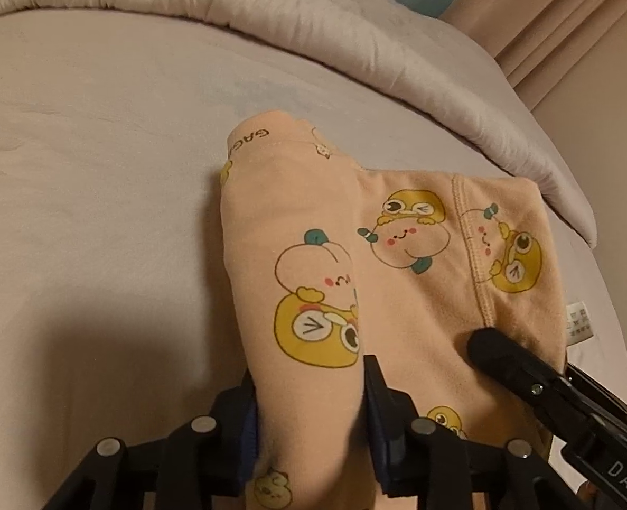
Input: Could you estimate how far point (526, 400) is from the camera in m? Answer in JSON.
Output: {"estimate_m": 0.10}
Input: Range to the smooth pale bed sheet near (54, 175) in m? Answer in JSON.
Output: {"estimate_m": 0.14}
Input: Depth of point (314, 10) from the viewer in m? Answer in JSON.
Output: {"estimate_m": 0.30}
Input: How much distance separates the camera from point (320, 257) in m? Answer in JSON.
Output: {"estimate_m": 0.11}
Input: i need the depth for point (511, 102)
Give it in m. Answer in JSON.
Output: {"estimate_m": 0.71}
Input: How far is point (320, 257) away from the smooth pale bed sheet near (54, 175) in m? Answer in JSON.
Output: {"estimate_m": 0.16}
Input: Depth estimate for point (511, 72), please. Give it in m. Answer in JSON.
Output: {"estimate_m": 1.06}
